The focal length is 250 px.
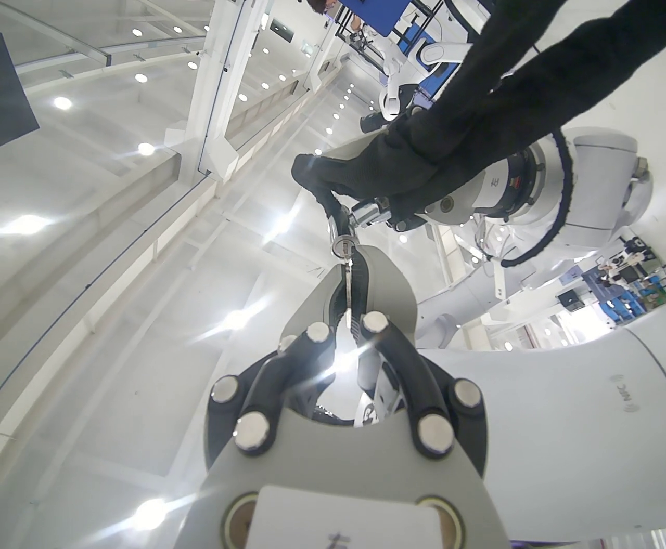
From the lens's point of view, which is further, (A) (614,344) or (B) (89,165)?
(B) (89,165)

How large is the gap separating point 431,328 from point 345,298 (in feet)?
1.571

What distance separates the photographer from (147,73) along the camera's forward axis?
13.216ft

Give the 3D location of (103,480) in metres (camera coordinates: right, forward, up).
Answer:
(-2.362, 2.186, -2.148)

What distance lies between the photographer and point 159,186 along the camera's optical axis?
3786 mm

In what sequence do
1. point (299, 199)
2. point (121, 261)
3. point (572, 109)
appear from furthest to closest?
point (299, 199)
point (121, 261)
point (572, 109)

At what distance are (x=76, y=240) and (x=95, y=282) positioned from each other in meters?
0.614

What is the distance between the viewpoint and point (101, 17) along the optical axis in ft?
11.365

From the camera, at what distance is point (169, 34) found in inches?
171.82

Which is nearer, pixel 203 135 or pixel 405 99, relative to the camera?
pixel 405 99

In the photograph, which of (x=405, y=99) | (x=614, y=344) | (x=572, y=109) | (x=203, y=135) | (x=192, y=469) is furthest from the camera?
(x=203, y=135)

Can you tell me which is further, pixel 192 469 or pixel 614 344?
pixel 192 469

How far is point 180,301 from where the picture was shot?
332.2 centimetres

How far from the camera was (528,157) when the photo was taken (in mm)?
170

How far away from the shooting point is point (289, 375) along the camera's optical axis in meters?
0.074

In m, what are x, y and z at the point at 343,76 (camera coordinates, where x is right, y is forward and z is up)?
(0.108, 6.479, 5.020)

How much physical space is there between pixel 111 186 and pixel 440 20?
13.299 ft

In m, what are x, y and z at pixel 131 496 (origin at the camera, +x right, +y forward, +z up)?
(-2.091, 2.218, -2.314)

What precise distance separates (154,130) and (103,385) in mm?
3671

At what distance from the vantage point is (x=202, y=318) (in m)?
3.309

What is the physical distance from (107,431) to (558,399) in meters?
3.785

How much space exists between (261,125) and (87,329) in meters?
4.737

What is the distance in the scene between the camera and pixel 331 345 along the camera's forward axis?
0.084 metres
